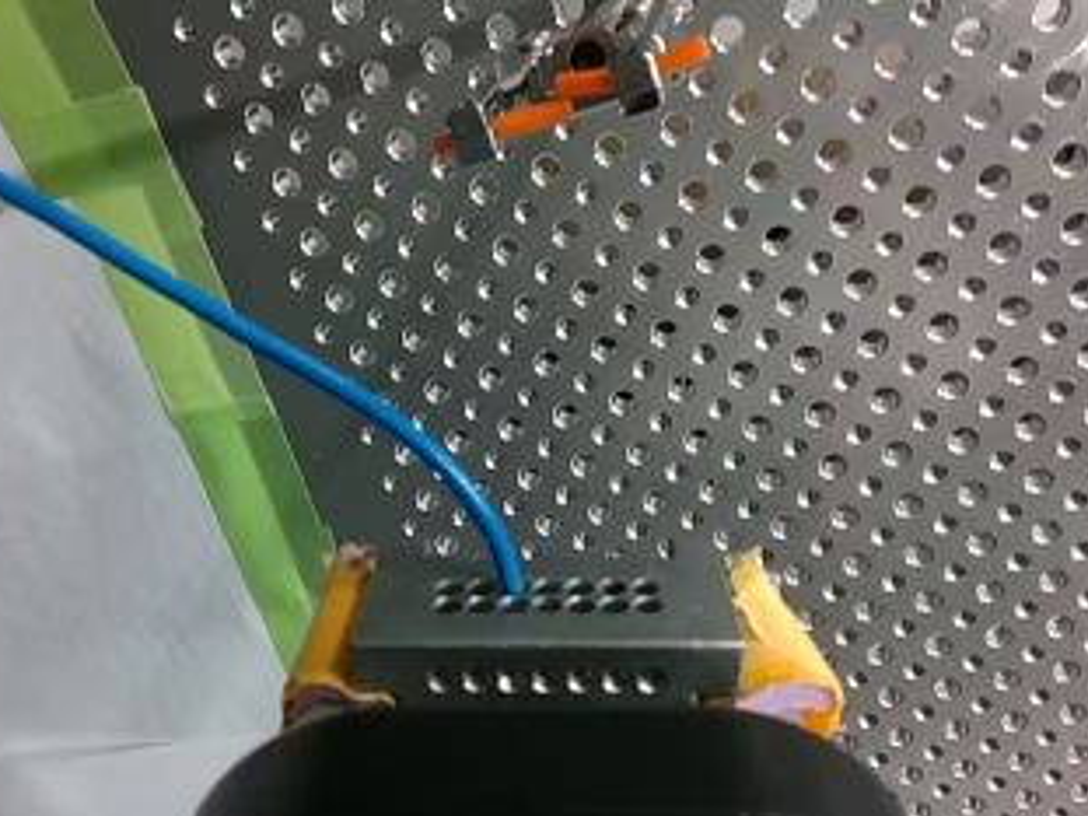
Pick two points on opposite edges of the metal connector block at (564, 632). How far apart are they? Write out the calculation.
Physical span ≈ 4.0 cm
Opposite edges: (358, 635), (739, 631)
Span in pixels = sqrt((739 - 358)^2 + (635 - 631)^2) = 381 px
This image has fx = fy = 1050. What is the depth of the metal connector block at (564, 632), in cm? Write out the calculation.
Depth = focal length * physical span / span in pixels = 1050 * 4.0 / 381 = 11.0 cm
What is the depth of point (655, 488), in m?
0.363
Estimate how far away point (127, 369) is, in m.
0.378
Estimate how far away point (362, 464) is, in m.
0.379
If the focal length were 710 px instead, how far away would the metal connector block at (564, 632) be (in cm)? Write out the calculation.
Depth = focal length * physical span / span in pixels = 710 * 4.0 / 381 = 7.5 cm
